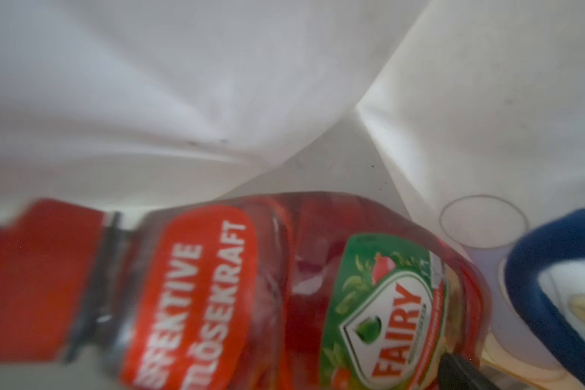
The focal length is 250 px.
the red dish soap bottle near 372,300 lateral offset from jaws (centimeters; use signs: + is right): 1.5
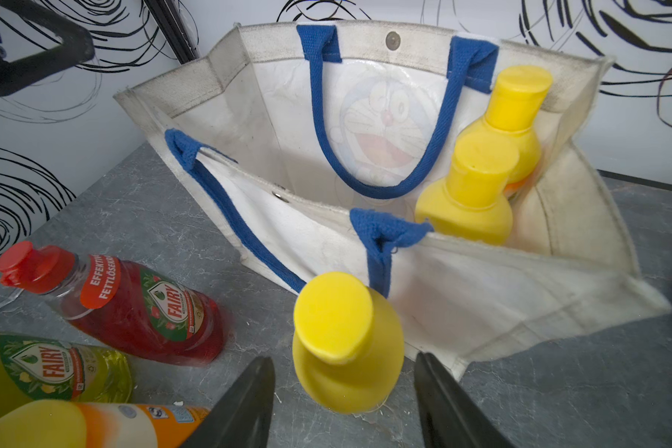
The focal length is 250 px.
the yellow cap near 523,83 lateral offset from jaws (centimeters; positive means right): 9.8
